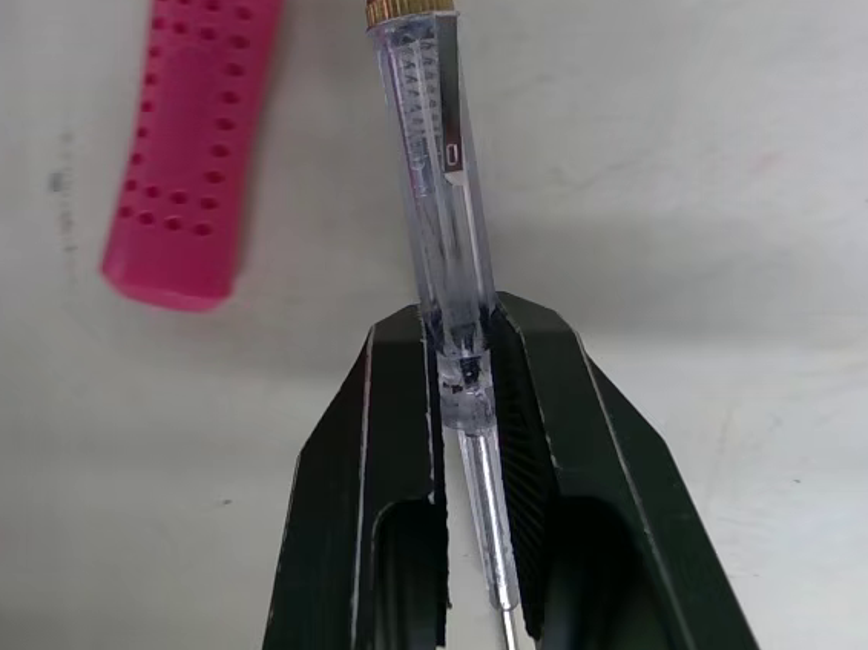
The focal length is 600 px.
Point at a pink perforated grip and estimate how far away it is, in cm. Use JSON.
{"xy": [170, 256], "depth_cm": 10.8}
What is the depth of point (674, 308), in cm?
10.6
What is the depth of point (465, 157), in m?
0.095
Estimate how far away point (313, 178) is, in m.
0.112
